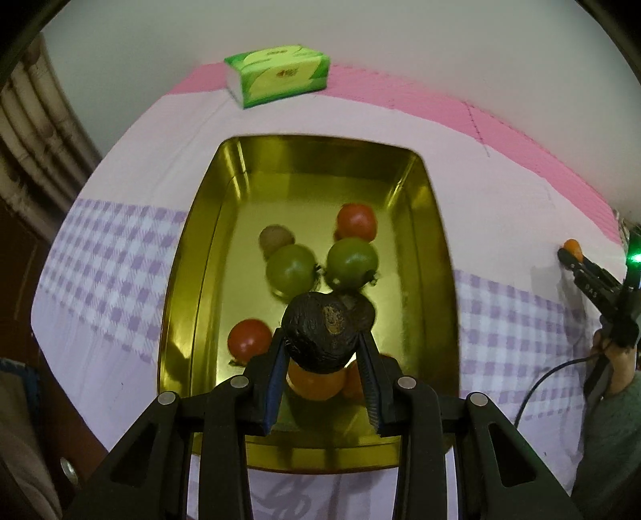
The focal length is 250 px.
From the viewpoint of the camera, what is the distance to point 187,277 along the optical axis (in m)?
0.15

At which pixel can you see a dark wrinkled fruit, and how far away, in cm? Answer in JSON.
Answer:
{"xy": [320, 332], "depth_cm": 11.1}

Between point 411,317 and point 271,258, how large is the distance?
114 mm

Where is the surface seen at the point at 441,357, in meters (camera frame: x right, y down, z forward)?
(0.079, 0.057, 0.142)

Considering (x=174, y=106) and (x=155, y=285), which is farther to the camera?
(x=174, y=106)

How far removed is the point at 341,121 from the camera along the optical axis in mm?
268

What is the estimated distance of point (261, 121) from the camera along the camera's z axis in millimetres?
261

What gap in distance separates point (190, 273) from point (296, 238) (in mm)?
87

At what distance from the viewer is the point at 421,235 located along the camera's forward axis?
0.19 m

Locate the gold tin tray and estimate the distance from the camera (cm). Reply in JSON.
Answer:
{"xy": [192, 256], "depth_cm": 15.3}

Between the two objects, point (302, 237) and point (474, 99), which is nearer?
point (302, 237)

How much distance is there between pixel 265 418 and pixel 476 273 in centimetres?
21.5

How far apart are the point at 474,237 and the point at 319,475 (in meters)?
0.25

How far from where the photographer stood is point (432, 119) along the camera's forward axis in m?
0.30

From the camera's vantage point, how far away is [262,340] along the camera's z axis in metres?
0.14

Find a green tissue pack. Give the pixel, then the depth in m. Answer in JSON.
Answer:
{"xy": [278, 76], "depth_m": 0.248}

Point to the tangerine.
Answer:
(573,247)

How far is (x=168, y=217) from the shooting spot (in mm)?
197

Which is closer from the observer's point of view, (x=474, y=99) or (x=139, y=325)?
(x=139, y=325)

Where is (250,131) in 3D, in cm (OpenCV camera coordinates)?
(-8.5, -16.6, 25.1)

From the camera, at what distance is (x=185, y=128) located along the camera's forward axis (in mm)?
253
